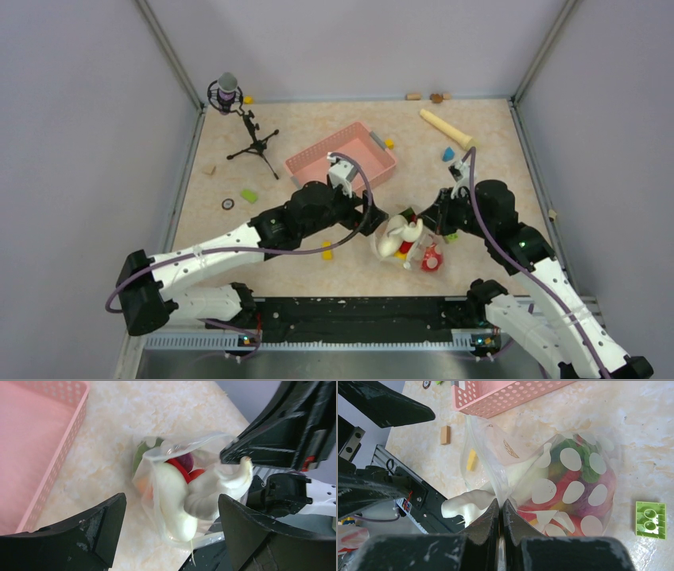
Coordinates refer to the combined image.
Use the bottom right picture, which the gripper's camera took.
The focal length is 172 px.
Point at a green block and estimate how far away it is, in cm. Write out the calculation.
Location: (651, 519)
Endpoints: (650, 538), (651, 502)
Size in pixels = sqrt((651 - 650)**2 + (538 - 502)**2) = 36 px
Real size ~ 4.8 cm
Distance = focal length * real size / size in pixels = 172 * 4.8 / 36 = 22.9 cm
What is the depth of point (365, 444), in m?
0.68
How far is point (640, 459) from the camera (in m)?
0.26
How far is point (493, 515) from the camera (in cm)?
10.3
